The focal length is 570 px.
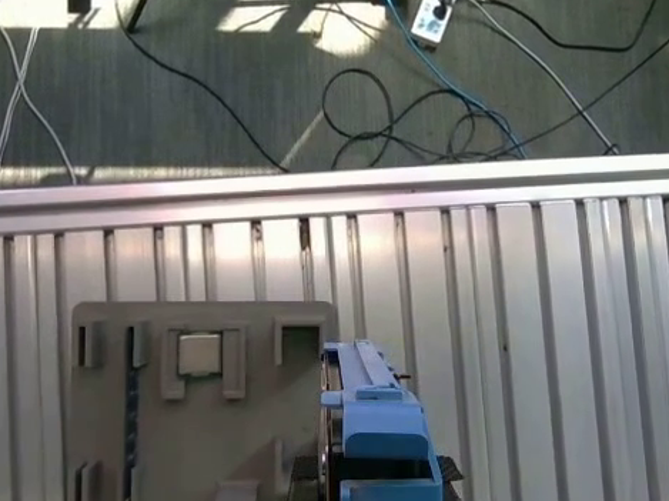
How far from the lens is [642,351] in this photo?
1.583ft

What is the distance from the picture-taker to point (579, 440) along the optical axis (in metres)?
0.471

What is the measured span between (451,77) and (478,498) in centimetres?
112.9

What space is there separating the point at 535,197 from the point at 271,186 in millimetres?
226

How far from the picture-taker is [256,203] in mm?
475

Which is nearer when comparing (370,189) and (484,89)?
(370,189)

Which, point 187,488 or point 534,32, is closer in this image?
point 187,488

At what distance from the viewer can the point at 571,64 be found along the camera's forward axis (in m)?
1.413

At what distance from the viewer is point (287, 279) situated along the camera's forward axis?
46.8cm

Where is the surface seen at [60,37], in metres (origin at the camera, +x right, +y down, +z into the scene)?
(-0.642, -0.499, 1.328)

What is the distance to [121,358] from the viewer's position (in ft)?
1.425

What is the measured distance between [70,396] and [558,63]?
1.362m

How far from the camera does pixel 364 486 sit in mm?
116

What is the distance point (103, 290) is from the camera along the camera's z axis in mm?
456

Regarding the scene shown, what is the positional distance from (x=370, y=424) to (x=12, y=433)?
425 millimetres

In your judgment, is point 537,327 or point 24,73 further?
point 24,73

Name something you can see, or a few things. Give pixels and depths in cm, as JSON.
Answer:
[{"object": "small square silver chip", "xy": [201, 354], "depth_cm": 44.0}, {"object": "grey holder", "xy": [210, 446], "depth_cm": 43.9}, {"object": "disk", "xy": [380, 458], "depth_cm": 12.3}, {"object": "striped metal tabletop", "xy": [565, 346], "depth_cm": 47.8}]

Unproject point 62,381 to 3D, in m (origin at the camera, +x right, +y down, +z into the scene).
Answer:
(-0.218, 0.105, 0.447)
